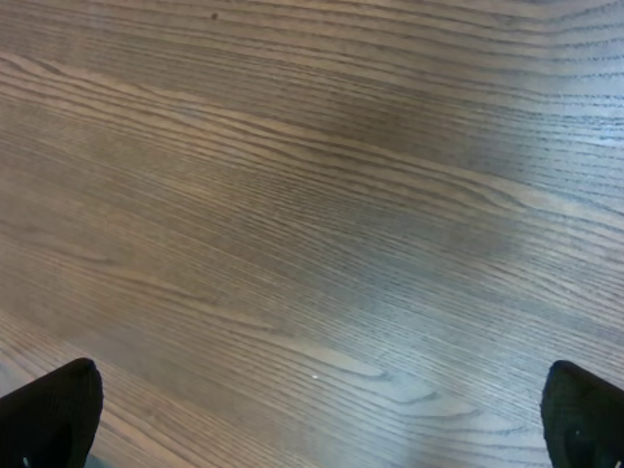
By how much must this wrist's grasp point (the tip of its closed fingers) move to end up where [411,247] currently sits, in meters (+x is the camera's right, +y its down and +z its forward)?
(0.068, -0.025, 0.193)

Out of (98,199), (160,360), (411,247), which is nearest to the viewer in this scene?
(411,247)

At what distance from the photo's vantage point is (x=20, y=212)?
1.412 feet

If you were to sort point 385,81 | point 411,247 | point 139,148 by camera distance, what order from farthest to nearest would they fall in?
point 139,148 > point 411,247 > point 385,81

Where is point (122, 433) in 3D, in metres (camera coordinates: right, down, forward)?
(-0.208, 0.220, 0.463)

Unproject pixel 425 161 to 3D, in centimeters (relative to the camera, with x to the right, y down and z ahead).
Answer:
(7.3, -4.6, 27.0)

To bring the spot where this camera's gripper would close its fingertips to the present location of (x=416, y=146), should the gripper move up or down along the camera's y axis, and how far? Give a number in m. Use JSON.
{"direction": "up", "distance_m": 0.090}

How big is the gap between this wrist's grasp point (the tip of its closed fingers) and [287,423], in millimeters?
306

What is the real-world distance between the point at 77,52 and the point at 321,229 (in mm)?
254

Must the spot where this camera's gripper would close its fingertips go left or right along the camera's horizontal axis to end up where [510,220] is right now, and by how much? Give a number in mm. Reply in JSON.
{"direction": "right", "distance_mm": 123}

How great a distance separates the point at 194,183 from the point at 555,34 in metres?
0.263

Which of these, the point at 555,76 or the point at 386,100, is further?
the point at 386,100

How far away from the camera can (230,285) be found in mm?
354

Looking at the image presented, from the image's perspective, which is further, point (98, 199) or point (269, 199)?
point (98, 199)

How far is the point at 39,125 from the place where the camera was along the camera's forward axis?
1.274ft

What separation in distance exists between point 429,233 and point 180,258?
21.2 centimetres

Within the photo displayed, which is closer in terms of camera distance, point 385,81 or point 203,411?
point 385,81

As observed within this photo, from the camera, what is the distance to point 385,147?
10.91 inches

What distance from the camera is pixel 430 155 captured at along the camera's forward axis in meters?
0.267

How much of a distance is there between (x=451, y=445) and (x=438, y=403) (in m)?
0.036

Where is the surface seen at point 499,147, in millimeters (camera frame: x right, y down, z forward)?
(113, -52, 251)

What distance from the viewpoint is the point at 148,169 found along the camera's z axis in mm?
354

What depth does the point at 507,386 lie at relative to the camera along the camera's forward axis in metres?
0.289

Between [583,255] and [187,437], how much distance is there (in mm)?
388

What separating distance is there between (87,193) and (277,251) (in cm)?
19.5

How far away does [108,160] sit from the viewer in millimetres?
368

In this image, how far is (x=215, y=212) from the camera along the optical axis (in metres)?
0.340
